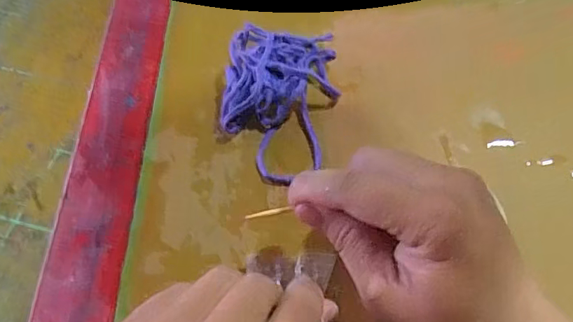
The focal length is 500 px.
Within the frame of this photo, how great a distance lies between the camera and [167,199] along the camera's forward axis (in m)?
0.266

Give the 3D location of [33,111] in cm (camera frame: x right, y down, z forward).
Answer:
(-16.9, -3.3, 33.1)

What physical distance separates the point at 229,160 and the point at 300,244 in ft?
0.212

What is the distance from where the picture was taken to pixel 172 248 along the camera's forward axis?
9.91 inches

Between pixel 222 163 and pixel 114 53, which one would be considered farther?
pixel 114 53

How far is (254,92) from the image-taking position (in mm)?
278

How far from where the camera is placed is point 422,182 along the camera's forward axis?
192 millimetres

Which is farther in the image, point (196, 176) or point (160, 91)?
point (160, 91)

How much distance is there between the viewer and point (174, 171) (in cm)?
27.5

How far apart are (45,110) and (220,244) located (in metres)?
0.168

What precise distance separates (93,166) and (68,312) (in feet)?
0.265

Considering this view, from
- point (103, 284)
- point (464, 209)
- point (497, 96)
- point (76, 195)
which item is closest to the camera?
point (464, 209)

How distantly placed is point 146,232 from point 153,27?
14.8 cm

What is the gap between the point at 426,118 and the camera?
14.86 inches

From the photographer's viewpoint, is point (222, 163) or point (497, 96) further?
point (497, 96)

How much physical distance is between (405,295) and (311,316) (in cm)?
3.7

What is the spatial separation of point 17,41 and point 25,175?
0.118m

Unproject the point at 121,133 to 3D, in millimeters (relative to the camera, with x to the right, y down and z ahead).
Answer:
(-96, -16, 289)

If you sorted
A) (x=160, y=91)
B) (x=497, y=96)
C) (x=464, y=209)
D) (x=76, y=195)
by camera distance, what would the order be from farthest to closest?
1. (x=497, y=96)
2. (x=160, y=91)
3. (x=76, y=195)
4. (x=464, y=209)

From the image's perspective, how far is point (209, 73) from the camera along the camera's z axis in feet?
1.015

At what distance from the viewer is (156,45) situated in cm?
32.4

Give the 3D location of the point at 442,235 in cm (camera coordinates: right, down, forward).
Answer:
(5.6, 2.7, 17.7)

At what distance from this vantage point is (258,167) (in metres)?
0.273
